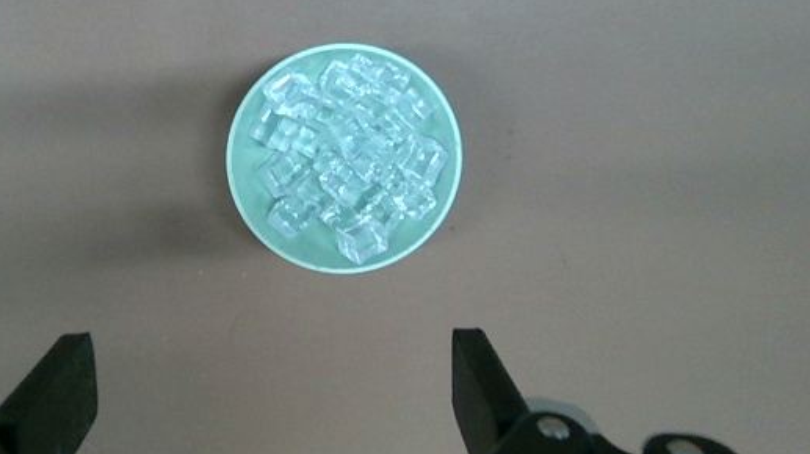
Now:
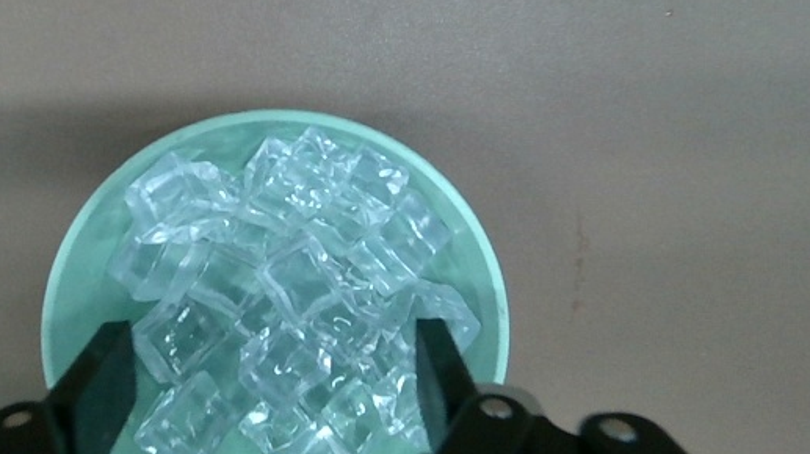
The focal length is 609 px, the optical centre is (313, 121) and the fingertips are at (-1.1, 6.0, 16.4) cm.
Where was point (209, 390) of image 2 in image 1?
[305, 197]
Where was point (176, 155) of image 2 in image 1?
[286, 69]
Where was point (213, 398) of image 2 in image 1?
[308, 202]
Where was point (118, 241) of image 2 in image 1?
[254, 119]
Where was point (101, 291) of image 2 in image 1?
[249, 145]
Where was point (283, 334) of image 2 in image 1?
[343, 167]
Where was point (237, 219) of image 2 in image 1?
[318, 104]
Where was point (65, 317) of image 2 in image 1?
[235, 159]
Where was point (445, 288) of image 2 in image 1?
[431, 141]
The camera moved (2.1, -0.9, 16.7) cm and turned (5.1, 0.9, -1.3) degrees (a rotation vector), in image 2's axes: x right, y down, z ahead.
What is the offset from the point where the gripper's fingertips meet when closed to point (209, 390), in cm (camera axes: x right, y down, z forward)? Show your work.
Same point in image 1: (305, 197)
Lens distortion: small
Without the rotation = (305, 197) rotated by (-5.1, -0.9, 1.3) degrees = (293, 253)
Parallax in y = 253 − 390 = -137 px
Pixels from centre = 253 − 121 = 132 px
Depth = (focal length × move down − pixels from centre × move ahead) ÷ parallax = (609 × (-0.9) − 132 × 16.7) ÷ (-137) = (-548.1 − 2204.4) ÷ (-137) = -2752.5 ÷ (-137) = 20.1 cm
Right of the camera = (x − centre x) × depth ÷ focal length = (209 − 313) × 20.1 ÷ 609 = -3.4 cm
Down from the camera = (y − centre y) × depth ÷ focal length = (390 − 121) × 20.1 ÷ 609 = 8.9 cm
Offset = (right, down, depth) − fingertips = (-3.4, 8.9, 20.1) − (-1.1, 6.0, 16.4) = (-2.3, 2.9, 3.7) cm
Is that point where the fingertips would close? no
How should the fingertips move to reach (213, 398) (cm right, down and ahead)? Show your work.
Same point in image 1: (308, 202)
Lens distortion: small
Without the rotation = (308, 202) rotated by (-5.1, -0.9, 1.3) degrees = (296, 258)
Parallax in y = 258 − 398 = -140 px
Pixels from centre = 258 − 121 = 137 px
Depth = (focal length × move down − pixels from centre × move ahead) ÷ parallax = (609 × (-0.9) − 137 × 16.7) ÷ (-140) = (-548.1 − 2287.9) ÷ (-140) = -2836 ÷ (-140) = 20.3 cm
Right of the camera = (x − centre x) × depth ÷ focal length = (213 − 313) × 20.3 ÷ 609 = -3.3 cm
Down from the camera = (y − centre y) × depth ÷ focal length = (398 − 121) × 20.3 ÷ 609 = 9.2 cm
Offset = (right, down, depth) − fingertips = (-3.3, 9.2, 20.3) − (-1.1, 6.0, 16.4) = (-2.2, 3.2, 3.9) cm
Is that point where the fingertips would close? no
